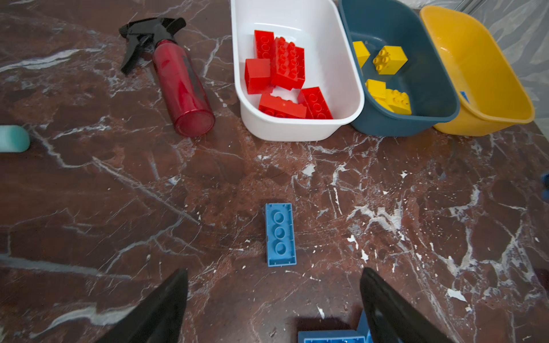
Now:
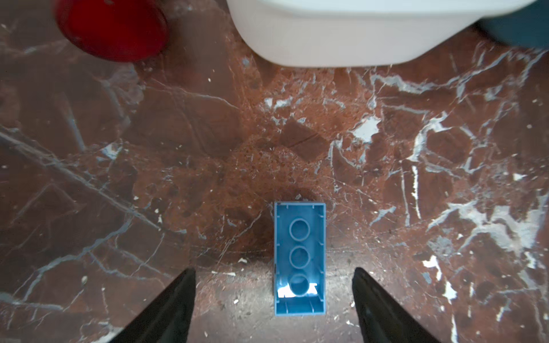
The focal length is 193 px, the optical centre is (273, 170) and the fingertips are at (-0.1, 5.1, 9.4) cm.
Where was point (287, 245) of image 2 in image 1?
[273, 226]
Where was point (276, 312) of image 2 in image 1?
[269, 264]
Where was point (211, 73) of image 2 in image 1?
[230, 143]
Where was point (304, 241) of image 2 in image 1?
[281, 224]
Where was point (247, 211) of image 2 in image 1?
[250, 212]
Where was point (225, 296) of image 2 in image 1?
[237, 264]
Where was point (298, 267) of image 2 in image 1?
[279, 238]
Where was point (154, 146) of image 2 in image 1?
[198, 178]
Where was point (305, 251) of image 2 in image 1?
[283, 229]
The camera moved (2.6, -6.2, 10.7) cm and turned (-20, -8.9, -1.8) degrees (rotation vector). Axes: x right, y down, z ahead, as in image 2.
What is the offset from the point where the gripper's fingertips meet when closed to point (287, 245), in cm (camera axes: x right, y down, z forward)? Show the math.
In image 1: (273, 226)
Lens distortion: small
Corrected for the turn = (273, 226) rotated by (20, 8.9, 1.8) degrees = (302, 158)
Parallax in y = 158 − 245 = -87 px
Pixels from centre = 158 − 170 = -12 px
Depth = (focal length × move down − pixels from centre × move ahead) / parallax = (193 × (-6.2) − (-12) × 10.7) / (-87) = (-1196.6 − (-128.4)) / (-87) = -1068.2 / (-87) = 12.3 cm
Right of the camera ≈ 0.9 cm
Down from the camera ≈ 4.5 cm
Offset = (right, down, depth) − fingertips = (0.9, 4.5, 12.3) − (-0.1, 5.1, 9.4) = (1.0, -0.6, 2.9) cm
If I closed now, would that point be between the fingertips? no
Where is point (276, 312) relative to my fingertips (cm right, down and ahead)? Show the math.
In image 1: (269, 264)
Lens distortion: small
Corrected for the turn = (269, 264) rotated by (20, 8.9, 1.8) degrees = (297, 191)
Parallax in y = 191 − 312 = -121 px
Pixels from centre = 191 − 170 = 21 px
Depth = (focal length × move down − pixels from centre × move ahead) / parallax = (193 × (-6.2) − 21 × 10.7) / (-121) = (-1196.6 − 224.7) / (-121) = -1421.3 / (-121) = 11.7 cm
Right of the camera ≈ 0.2 cm
Down from the camera ≈ 8.1 cm
Offset = (right, down, depth) − fingertips = (0.2, 8.1, 11.7) − (-0.1, 5.1, 9.4) = (0.3, 3.0, 2.3) cm
If I closed now, would that point be between the fingertips? no
